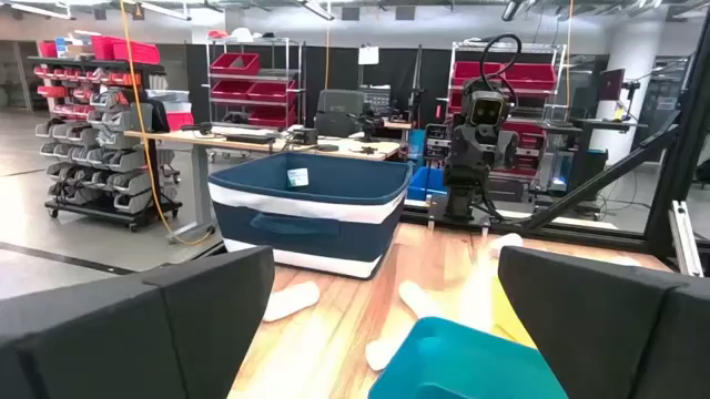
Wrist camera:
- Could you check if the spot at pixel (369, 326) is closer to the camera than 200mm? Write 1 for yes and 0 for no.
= 0
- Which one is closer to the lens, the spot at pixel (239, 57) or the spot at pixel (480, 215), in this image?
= spot at pixel (480, 215)
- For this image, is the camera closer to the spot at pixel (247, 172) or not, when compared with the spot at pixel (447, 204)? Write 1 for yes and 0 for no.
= 1
